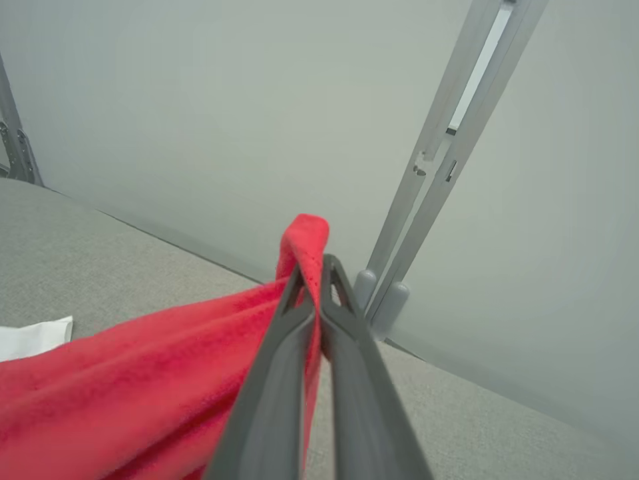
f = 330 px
Q1. Compute the depth of the spot at pixel [454, 389] in camera coordinates. Give it in mm. Roughly is fine.
A1. 376 mm.

Q2. Compute the depth of the spot at pixel [604, 129] in camera coordinates. Give it in mm. Roughly is fine.
A2. 431 mm.

Q3. How far is the spot at pixel [215, 247] from me, looking through this camera? Give it in mm. Roughly is fine.
A3. 776 mm.

Q4. Judging from the image, how far is the spot at pixel [568, 135] from the spot at pixel [626, 363]? Give it in mm. Roughly is fine.
A4. 443 mm.

Q5. Checking: how far is the spot at pixel [448, 166] from my camera right now? Give it in mm. Roughly is fine.
A5. 523 mm.

Q6. Which one is farther, camera-wise: the spot at pixel [568, 135] or the spot at pixel [626, 363]?
A6. The spot at pixel [626, 363].

Q7. Give the depth of the spot at pixel [595, 75] relative to the camera. Give it in mm. Roughly is fine.
A7. 406 mm.

Q8. Please give distance of the spot at pixel [454, 389] from the spot at pixel [448, 166]. Give it in mm. Roughly is fine.
A8. 324 mm.

